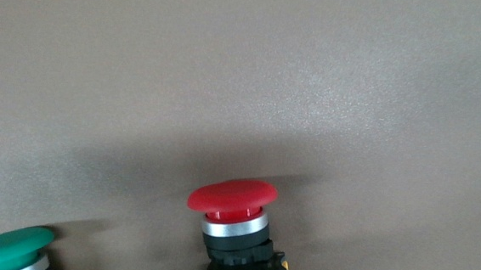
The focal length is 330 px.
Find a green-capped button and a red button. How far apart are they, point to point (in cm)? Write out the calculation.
Green-capped button: at (19, 245), depth ≈ 14.3 cm
Red button: at (236, 199), depth ≈ 14.1 cm
Offset across the image ≈ 9.8 cm
Depth offset = 14.3 − 14.1 = 0.2 cm
Straight-line distance = √(offset across the image² + depth offset²) = √(9.8² + 0.2²) = 9.8 cm
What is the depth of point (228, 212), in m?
0.143
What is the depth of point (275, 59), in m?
0.157
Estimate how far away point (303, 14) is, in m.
0.155
